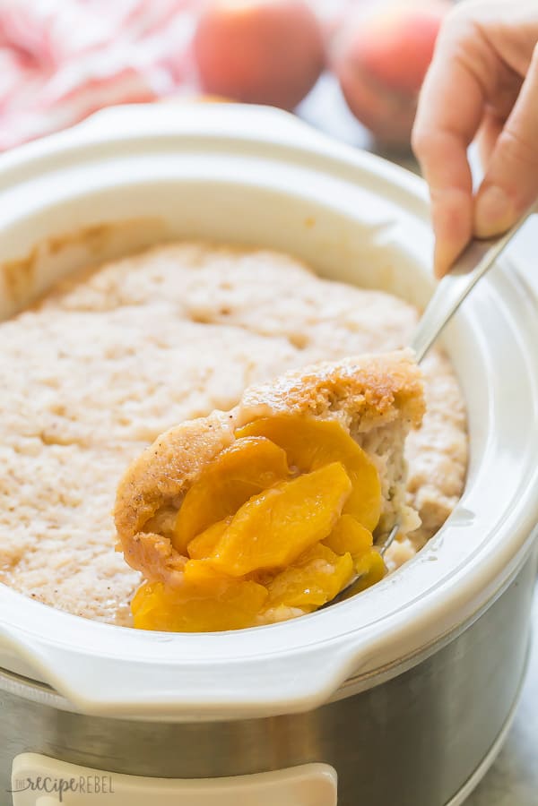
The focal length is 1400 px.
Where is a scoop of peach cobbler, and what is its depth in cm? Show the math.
Position in the image: (272, 498)
Endpoints: (132, 603), (420, 385)
Apparent size = sqrt((420 - 132)^2 + (603 - 385)^2) = 361 px
True size ≈ 10.0 cm
Depth = focal length * true size / apparent size = 1400 * 10.0 / 361 = 38.8 cm
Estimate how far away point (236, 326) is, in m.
0.516
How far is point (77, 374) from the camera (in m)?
0.489
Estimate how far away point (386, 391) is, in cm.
40.4
